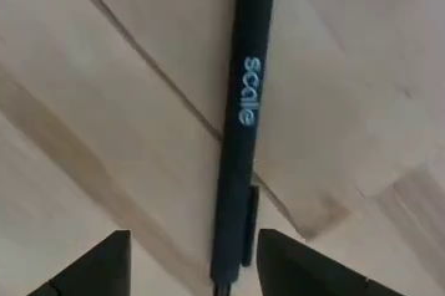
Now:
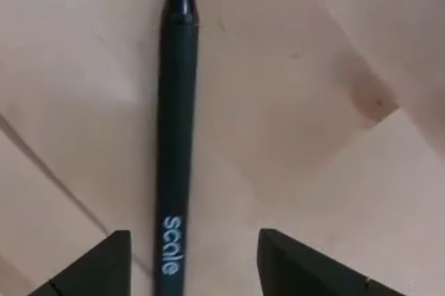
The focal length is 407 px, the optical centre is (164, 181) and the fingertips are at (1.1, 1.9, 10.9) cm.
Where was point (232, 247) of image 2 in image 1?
[306, 104]
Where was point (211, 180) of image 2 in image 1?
[290, 24]
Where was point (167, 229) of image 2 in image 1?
[246, 71]
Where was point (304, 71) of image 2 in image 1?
out of view
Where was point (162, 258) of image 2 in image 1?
[240, 104]
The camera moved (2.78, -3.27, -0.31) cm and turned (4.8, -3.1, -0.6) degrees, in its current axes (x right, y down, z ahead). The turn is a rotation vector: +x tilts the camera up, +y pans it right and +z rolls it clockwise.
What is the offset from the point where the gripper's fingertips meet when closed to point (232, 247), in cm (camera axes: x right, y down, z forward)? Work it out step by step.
In image 1: (306, 104)
Lens distortion: small
With the camera's turn undone = (306, 104) rotated by (-4.8, 3.1, 0.6) degrees = (330, 139)
Shift in y = 139 − 247 = -108 px
Pixels from centre = 139 − 181 = -42 px
Depth = (focal length × move down − pixels from centre × move ahead) ÷ shift = (407 × (-3.27) − (-42) × (-0.31)) ÷ (-108) = (-1330.89 − 13.02) ÷ (-108) = -1343.91 ÷ (-108) = 12.4 cm
Right of the camera = (x − centre x) × depth ÷ focal length = (232 − 164) × 12.4 ÷ 407 = 2.1 cm
Down from the camera = (y − centre y) × depth ÷ focal length = (247 − 181) × 12.4 ÷ 407 = 2.0 cm
Offset = (right, down, depth) − fingertips = (2.1, 2.0, 12.4) − (1.1, 1.9, 10.9) = (1.0, 0.1, 1.5) cm
If I closed now, would that point be between the fingertips? maybe
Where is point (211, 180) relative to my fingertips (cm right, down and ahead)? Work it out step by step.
In image 1: (290, 24)
Lens distortion: small
With the camera's turn undone = (290, 24) rotated by (-4.8, 3.1, 0.6) degrees = (312, 61)
Shift in y = 61 − 180 = -119 px
Pixels from centre = 61 − 181 = -120 px
Depth = (focal length × move down − pixels from centre × move ahead) ÷ shift = (407 × (-3.27) − (-120) × (-0.31)) ÷ (-119) = (-1330.89 − 37.2) ÷ (-119) = -1368.09 ÷ (-119) = 11.5 cm
Right of the camera = (x − centre x) × depth ÷ focal length = (211 − 164) × 11.5 ÷ 407 = 1.3 cm
Down from the camera = (y − centre y) × depth ÷ focal length = (180 − 181) × 11.5 ÷ 407 = 0.0 cm
Offset = (right, down, depth) − fingertips = (1.3, 0.0, 11.5) − (1.1, 1.9, 10.9) = (0.2, -1.9, 0.6) cm
If I closed now, would that point be between the fingertips? maybe
